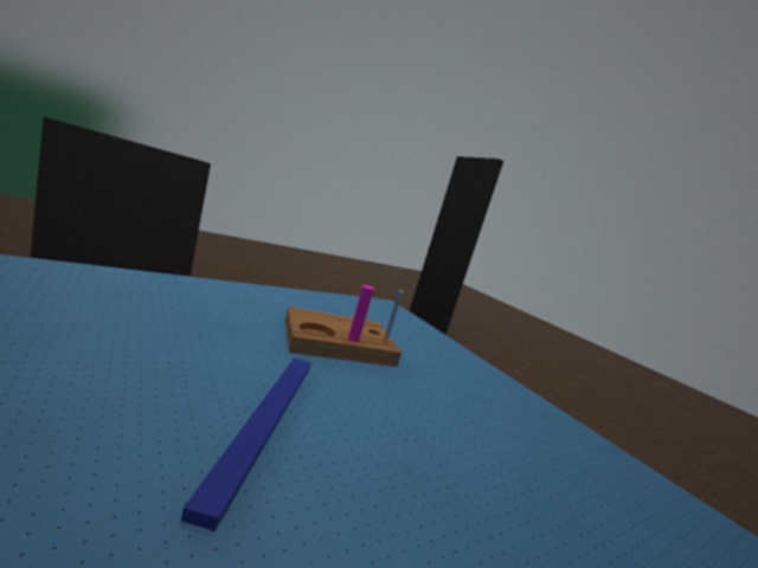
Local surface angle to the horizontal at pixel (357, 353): 89°
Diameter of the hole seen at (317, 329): 4.4 centimeters
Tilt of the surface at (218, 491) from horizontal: 0°
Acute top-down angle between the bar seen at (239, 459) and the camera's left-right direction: 87°
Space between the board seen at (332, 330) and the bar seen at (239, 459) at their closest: 2.8 centimeters
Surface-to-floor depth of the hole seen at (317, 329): 0.9 centimeters
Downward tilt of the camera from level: 11°
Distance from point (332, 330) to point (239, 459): 23.5 centimeters
